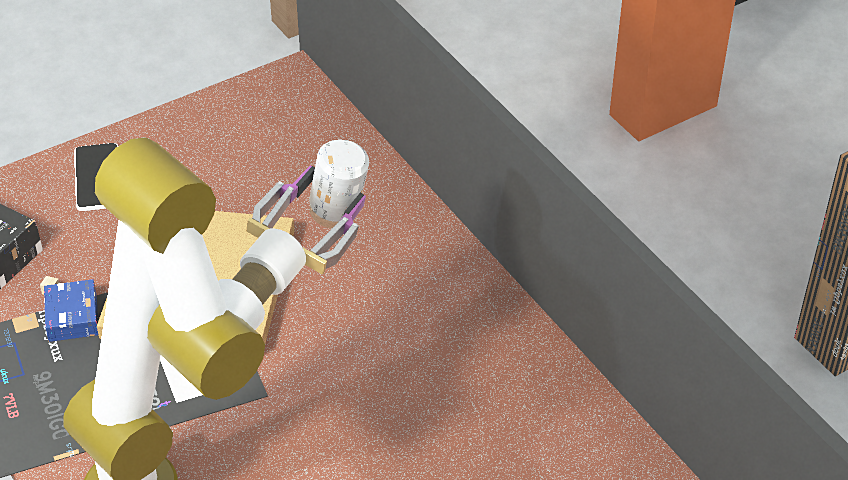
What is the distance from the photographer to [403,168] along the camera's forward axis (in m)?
2.573

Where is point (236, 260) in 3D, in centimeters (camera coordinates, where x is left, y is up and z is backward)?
(27.5, -3.0, -238.8)

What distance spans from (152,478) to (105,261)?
463 millimetres

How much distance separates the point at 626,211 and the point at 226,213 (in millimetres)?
1555

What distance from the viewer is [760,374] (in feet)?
6.324

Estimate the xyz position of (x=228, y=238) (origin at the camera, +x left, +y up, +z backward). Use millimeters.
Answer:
(290, 2, -2420)

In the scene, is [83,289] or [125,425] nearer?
[125,425]

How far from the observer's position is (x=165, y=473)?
2114 millimetres

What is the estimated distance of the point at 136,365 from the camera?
6.309 ft

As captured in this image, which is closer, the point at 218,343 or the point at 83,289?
the point at 218,343

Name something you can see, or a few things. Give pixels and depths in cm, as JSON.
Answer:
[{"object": "box", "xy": [71, 310], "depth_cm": 231.5}]

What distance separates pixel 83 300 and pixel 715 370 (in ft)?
2.977

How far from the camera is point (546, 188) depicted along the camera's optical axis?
220.7cm

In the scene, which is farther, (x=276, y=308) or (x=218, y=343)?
(x=276, y=308)

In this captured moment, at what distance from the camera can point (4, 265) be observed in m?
2.373

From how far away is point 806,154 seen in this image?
3947 millimetres

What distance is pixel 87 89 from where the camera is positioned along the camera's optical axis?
4107 millimetres

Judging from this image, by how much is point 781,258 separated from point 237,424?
1841mm
